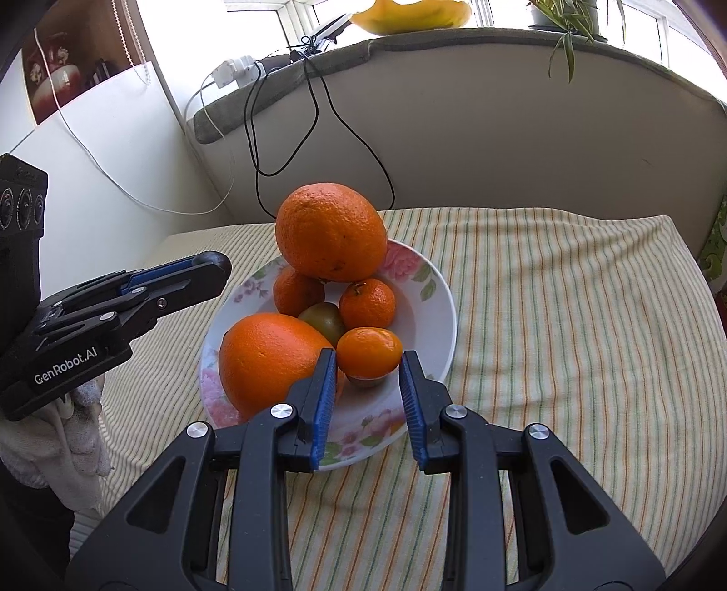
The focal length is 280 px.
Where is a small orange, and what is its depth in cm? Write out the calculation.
Pixel: (367, 353)
Edge pixels: (336, 353), (401, 353)
Size in pixels = 401 - 336 = 65 px
Actual size ≈ 2.8 cm
Depth = focal length × actual size / size in pixels = 280 × 2.8 / 65 = 12.1 cm
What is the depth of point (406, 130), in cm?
38.2
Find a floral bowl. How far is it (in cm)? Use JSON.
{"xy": [367, 419], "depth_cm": 13.2}
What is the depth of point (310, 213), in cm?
14.8
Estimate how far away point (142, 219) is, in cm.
42.2
